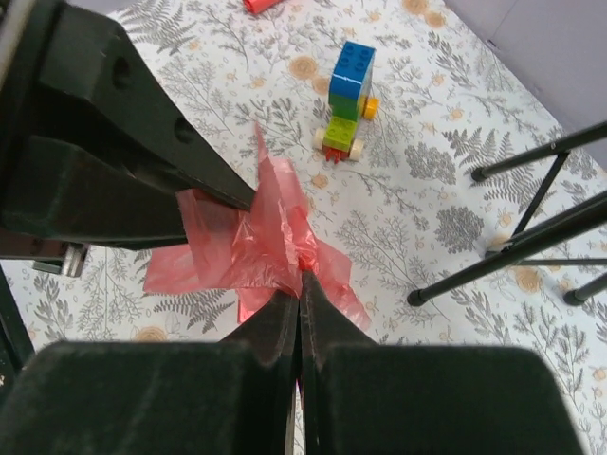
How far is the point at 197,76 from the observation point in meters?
0.520

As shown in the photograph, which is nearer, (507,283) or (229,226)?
(229,226)

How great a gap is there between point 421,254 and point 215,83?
35.8 cm

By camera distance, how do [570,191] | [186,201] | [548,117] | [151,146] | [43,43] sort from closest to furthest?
[43,43]
[151,146]
[186,201]
[570,191]
[548,117]

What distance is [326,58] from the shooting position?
0.526m

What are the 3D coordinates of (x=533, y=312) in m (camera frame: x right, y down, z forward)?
(0.263, 0.092, 0.423)

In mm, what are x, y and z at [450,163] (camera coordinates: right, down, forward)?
(188, -88, 477)

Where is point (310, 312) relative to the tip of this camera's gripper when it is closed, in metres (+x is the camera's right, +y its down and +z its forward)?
(0.003, 0.003, -0.049)

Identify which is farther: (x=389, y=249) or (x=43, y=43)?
(x=389, y=249)

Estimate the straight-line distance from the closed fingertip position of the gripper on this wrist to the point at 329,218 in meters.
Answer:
0.312

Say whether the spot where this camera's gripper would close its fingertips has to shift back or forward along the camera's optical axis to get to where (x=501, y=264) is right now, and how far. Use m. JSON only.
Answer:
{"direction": "forward", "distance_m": 0.144}

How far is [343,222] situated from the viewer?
17.95 inches

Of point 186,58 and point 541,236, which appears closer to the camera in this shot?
point 541,236

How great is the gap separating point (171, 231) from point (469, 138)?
46.2 centimetres

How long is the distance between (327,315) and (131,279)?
0.401m

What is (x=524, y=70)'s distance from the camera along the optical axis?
1.667 ft

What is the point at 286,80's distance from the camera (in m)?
0.516

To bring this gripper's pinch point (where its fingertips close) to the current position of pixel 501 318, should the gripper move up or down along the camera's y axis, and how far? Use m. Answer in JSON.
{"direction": "down", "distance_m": 0.080}

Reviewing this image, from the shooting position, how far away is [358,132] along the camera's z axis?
1.611 feet

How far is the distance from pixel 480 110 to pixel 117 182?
1.688ft

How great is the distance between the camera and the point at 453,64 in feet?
1.708

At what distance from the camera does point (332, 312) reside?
101 millimetres

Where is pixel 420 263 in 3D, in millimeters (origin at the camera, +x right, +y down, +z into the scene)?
(138, 37, 441)

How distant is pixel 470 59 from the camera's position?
1.716 ft

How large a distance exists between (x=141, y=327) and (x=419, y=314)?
1.041ft

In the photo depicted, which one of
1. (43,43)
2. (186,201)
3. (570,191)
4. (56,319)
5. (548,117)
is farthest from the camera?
(548,117)

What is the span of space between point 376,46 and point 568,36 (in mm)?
233
